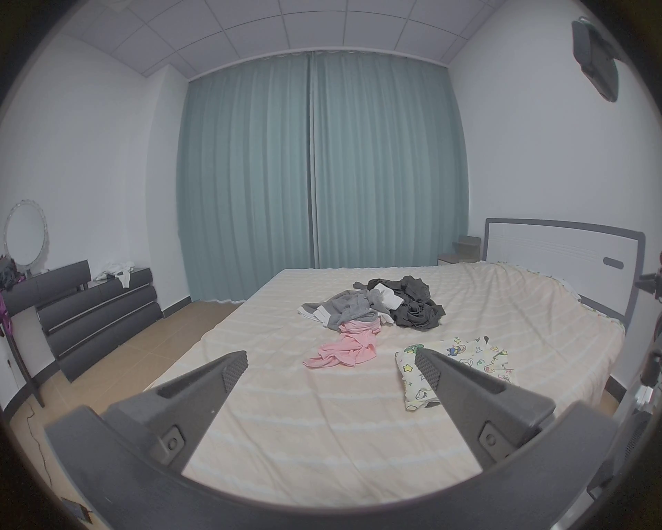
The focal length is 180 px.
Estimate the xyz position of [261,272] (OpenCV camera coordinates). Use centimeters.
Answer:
(-72.2, 7.6, 180.7)

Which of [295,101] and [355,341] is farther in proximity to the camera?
[295,101]

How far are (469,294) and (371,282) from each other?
1.856 feet

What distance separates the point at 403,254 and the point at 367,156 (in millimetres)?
1050

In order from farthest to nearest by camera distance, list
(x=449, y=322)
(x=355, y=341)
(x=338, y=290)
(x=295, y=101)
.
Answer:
(x=295, y=101), (x=338, y=290), (x=449, y=322), (x=355, y=341)

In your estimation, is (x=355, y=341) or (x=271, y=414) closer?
(x=271, y=414)

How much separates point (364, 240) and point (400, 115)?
140.5cm

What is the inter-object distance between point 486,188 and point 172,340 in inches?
127.84

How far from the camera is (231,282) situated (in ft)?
6.006

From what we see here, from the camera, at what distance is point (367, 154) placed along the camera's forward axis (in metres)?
1.562

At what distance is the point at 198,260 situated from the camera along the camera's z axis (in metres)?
1.766

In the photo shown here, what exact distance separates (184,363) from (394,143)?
2.182 m

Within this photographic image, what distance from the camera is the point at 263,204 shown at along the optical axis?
165.7 centimetres

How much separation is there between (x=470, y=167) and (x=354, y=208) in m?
1.439

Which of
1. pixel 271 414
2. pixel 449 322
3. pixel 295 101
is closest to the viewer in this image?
pixel 271 414

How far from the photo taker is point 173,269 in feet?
5.355

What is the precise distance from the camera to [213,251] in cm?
174.8

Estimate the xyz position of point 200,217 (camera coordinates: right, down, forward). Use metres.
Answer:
(-1.421, -0.514, 1.662)

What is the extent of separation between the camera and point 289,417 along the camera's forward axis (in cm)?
28.8

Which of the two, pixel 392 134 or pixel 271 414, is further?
pixel 392 134

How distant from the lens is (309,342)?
55.4 centimetres

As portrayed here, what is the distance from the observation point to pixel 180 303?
169.7cm

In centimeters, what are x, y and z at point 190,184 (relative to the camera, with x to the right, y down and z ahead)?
(-155.7, -89.7, 157.9)
